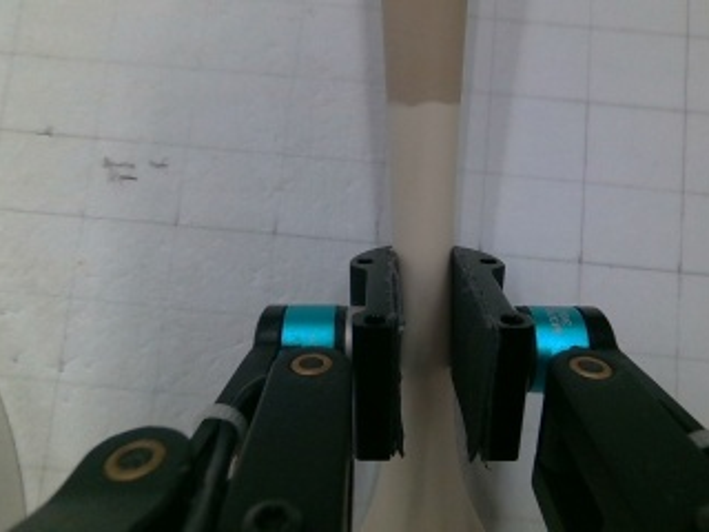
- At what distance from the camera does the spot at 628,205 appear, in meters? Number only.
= 0.112
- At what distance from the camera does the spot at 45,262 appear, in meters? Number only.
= 0.118
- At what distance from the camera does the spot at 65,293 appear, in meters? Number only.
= 0.117
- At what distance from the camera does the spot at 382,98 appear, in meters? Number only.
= 0.117
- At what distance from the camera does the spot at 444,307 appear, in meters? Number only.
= 0.094
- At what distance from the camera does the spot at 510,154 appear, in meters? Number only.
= 0.114
